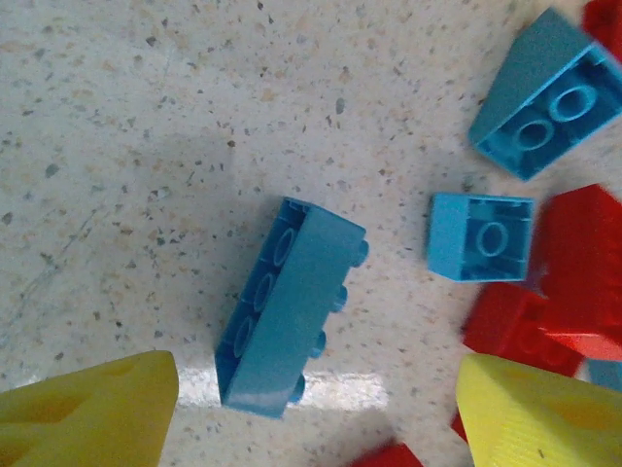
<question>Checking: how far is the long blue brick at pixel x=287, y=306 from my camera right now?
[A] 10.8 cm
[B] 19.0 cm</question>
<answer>A</answer>
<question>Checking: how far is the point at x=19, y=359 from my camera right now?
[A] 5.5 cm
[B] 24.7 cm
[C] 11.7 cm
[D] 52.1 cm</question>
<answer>C</answer>
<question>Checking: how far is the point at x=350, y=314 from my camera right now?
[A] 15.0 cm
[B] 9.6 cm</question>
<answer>A</answer>
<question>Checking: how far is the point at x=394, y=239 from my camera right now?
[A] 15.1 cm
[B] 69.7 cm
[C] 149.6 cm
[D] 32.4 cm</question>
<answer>A</answer>
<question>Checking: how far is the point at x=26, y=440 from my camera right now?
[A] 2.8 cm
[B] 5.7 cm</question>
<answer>B</answer>
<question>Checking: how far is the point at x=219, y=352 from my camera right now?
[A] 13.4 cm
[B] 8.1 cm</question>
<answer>A</answer>
